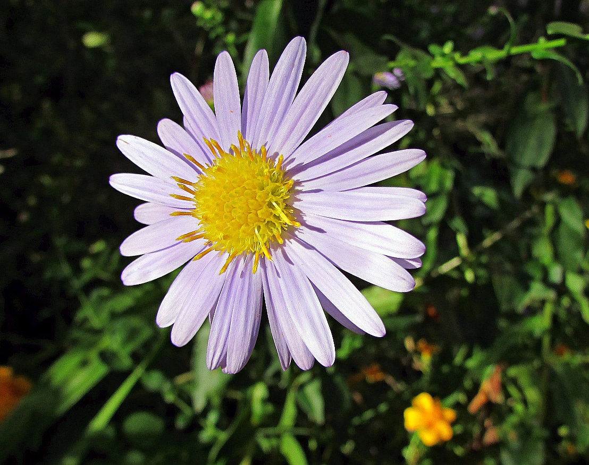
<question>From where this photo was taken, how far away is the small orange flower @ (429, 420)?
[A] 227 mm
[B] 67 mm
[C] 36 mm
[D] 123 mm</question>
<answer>D</answer>
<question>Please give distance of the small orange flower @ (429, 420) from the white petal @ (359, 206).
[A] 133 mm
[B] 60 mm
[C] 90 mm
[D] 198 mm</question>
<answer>B</answer>
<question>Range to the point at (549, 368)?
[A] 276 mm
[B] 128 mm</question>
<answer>B</answer>
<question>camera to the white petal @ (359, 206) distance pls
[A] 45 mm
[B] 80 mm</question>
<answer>B</answer>
